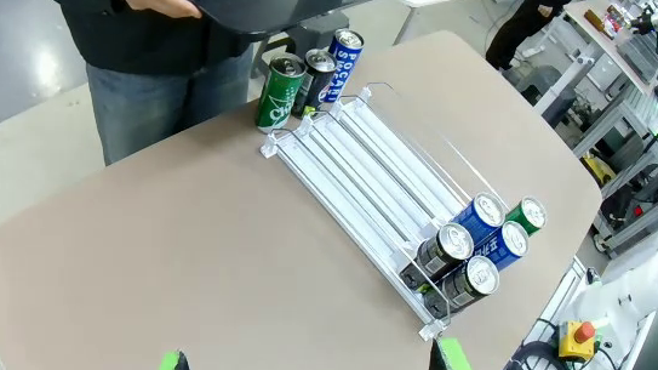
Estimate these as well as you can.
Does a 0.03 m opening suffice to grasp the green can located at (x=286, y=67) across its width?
no
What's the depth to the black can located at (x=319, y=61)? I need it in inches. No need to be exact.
25 in
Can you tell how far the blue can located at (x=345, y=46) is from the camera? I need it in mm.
646 mm
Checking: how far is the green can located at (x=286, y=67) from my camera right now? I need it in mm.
601 mm
